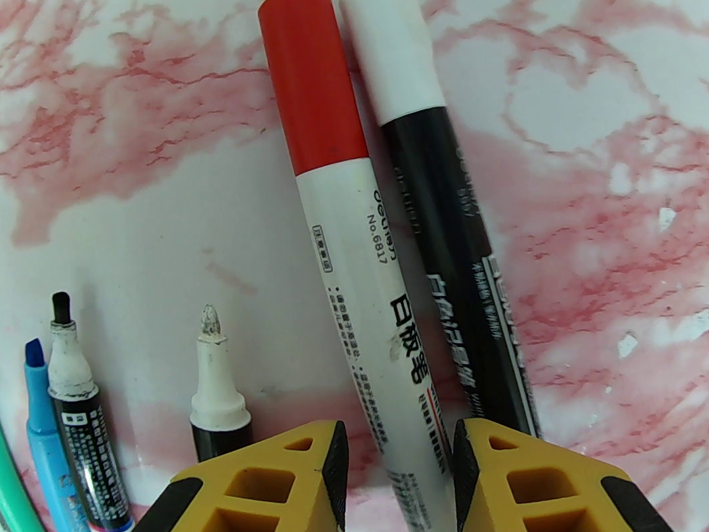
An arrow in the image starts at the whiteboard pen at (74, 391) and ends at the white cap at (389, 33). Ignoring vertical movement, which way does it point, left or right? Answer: Right
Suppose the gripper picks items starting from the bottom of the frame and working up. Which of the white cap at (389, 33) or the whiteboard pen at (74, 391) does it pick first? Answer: The whiteboard pen
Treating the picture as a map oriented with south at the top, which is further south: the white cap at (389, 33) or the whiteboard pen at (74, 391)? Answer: The white cap
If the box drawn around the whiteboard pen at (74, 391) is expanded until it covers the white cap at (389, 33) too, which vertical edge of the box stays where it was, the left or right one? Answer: Left
